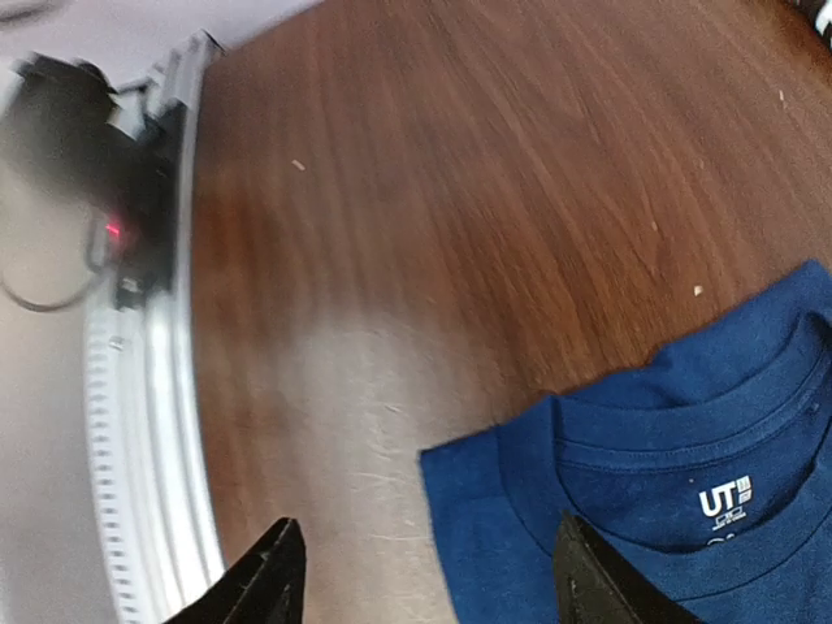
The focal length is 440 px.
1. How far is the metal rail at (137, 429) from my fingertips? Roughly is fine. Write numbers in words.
two hundred forty-two millimetres
